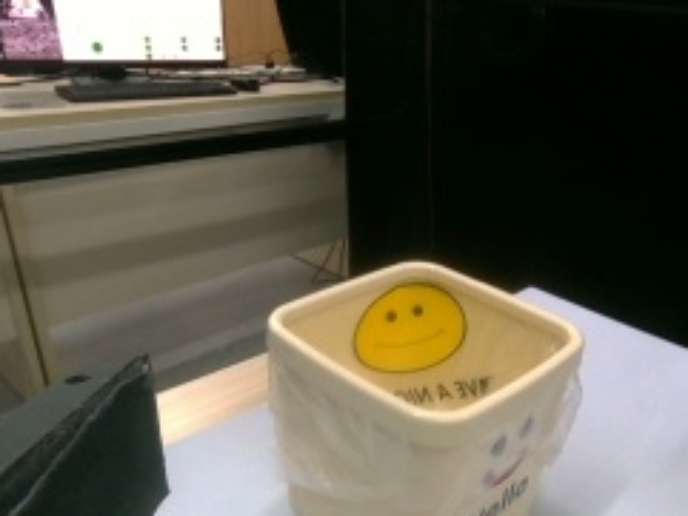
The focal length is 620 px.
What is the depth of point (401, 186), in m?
1.645
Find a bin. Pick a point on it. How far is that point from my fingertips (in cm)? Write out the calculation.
Where the fingertips would meet: at (444, 377), depth: about 11.4 cm
Bin: at (426, 423), depth: about 30.3 cm
Ahead = object depth - fingertip depth = 30.3 - 11.4 = 18.9 cm
Right of the fingertips: about 0.8 cm
Down from the fingertips: about 3.5 cm
Straight-line distance = sqrt(ahead^2 + right^2 + down^2) = sqrt(18.9^2 + 0.8^2 + 3.5^2) = 19.2 cm
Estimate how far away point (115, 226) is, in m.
1.532
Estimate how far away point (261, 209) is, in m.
1.851
